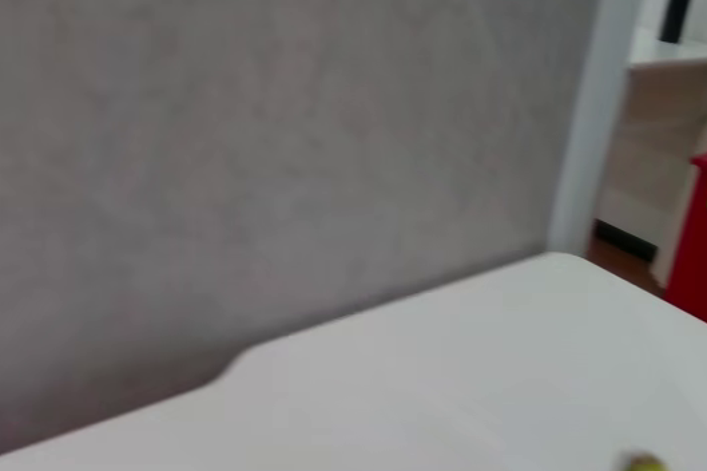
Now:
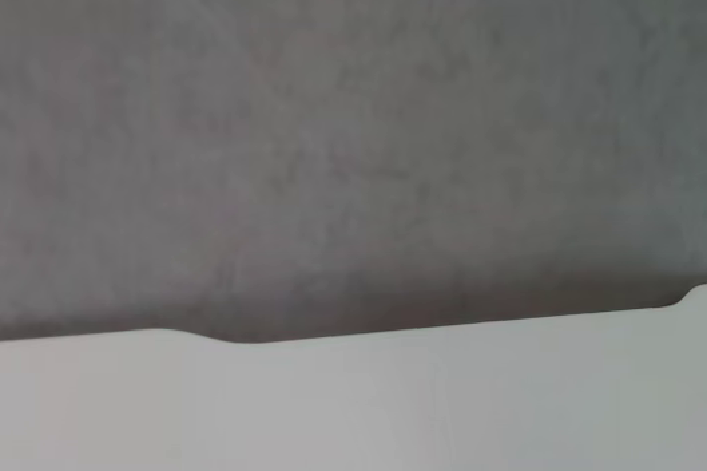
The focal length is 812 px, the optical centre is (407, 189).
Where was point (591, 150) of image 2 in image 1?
[68, 242]
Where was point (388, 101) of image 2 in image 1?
out of view
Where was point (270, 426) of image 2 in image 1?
out of view
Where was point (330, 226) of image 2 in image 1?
out of view
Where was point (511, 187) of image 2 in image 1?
out of view
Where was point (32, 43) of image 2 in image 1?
out of view
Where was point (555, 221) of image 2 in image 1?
[43, 326]
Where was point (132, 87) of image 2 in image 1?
out of view
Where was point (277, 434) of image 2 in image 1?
out of view
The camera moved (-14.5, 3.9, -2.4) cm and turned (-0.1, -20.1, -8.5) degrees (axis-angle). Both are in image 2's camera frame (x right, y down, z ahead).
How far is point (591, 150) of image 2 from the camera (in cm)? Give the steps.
Same point in image 1: (68, 242)
Lens distortion: small
With the camera's turn undone = (68, 242) rotated by (0.1, 20.1, 8.5) degrees = (366, 210)
Parallax in x = 366 - 591 = -225 px
Pixels from centre = 366 - 407 = -41 px
Depth = (focal length * move right - pixels from centre * move ahead) / parallax = (812 * (-14.5) - (-41) * (-2.4)) / (-225) = (-11774 - 98.4) / (-225) = -11872.4 / (-225) = 52.8 cm
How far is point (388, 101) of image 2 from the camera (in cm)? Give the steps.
Same point in image 1: out of view, so can't triangulate
Estimated depth ~ 46.6 cm
